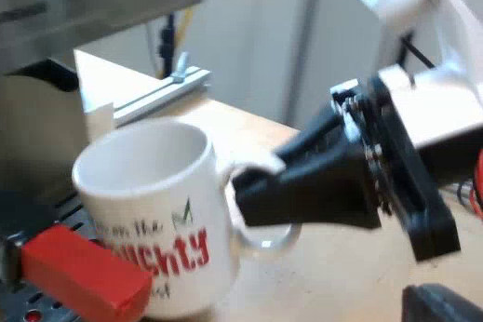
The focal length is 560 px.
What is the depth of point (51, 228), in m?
0.21
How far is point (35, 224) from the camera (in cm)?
20.9
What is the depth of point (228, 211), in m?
0.34
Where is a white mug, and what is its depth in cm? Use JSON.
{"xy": [149, 213], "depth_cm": 29.0}
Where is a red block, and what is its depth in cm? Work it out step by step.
Location: (99, 285)
Opposite edges: (24, 245), (144, 311)
Apparent size = sqrt((144 - 24)^2 + (311 - 245)^2) = 137 px
True size ≈ 4.9 cm
Depth = focal length * true size / apparent size = 560 * 4.9 / 137 = 20.0 cm
